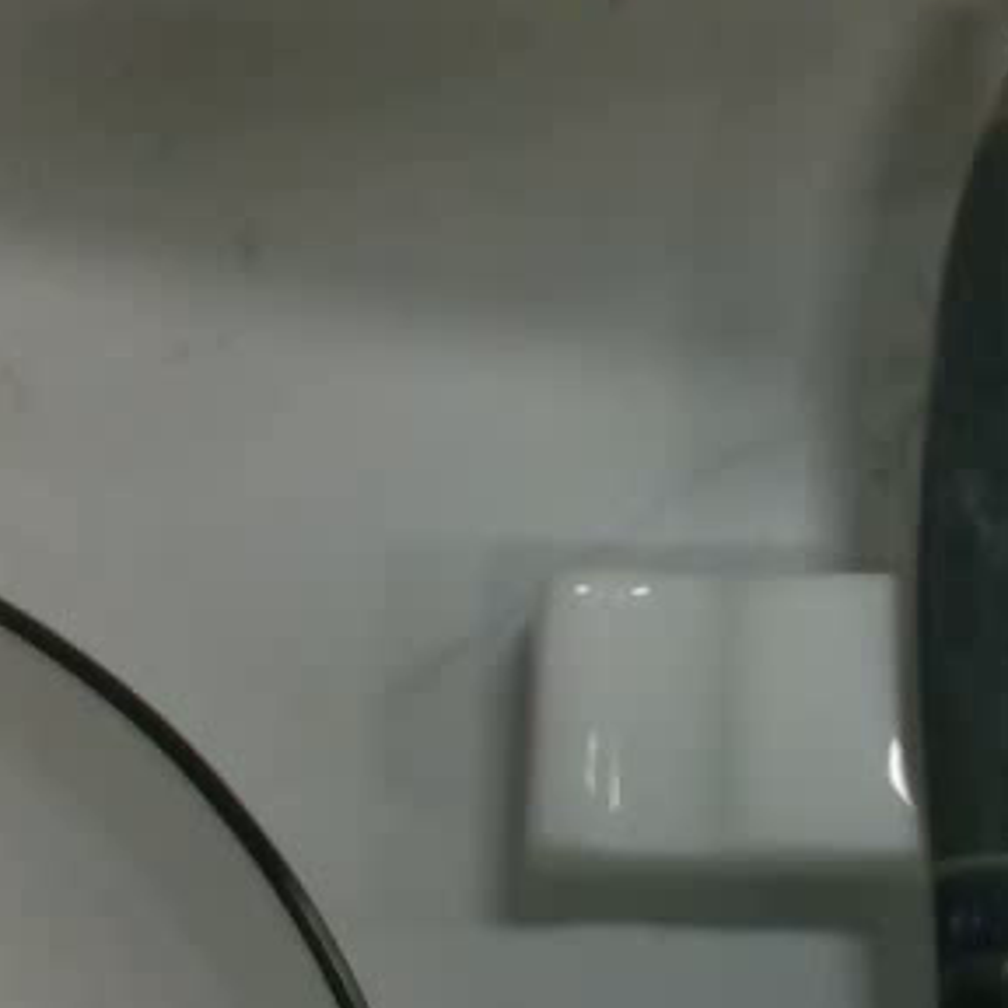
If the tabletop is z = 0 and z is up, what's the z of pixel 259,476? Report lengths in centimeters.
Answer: Its height is 0.0 centimetres.
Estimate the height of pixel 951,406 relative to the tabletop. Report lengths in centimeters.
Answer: It's 2.0 centimetres up.
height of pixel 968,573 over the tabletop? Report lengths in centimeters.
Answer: It's 2.0 centimetres up.
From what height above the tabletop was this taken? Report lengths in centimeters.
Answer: It's 22.7 centimetres up.
